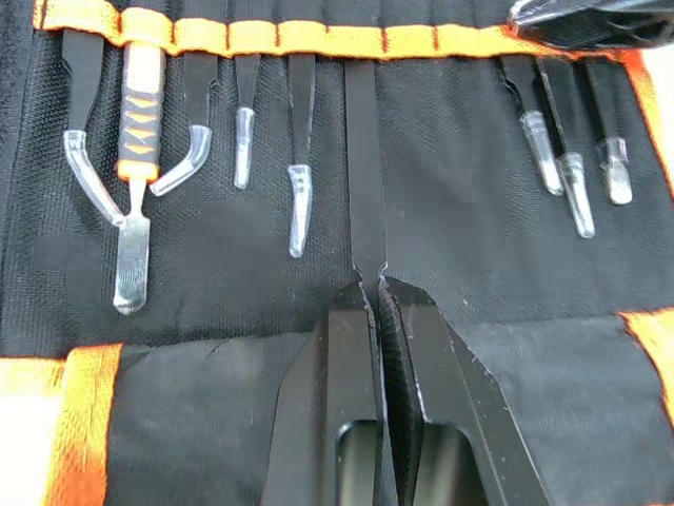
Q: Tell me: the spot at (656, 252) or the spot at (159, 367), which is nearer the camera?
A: The spot at (159, 367)
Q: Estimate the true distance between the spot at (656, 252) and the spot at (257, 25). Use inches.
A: 5.8 inches
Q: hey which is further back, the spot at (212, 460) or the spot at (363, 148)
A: The spot at (363, 148)
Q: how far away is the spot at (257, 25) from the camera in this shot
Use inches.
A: 5.0 inches
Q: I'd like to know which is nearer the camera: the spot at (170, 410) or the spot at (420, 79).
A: The spot at (170, 410)
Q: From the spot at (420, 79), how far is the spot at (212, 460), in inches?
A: 4.7 inches
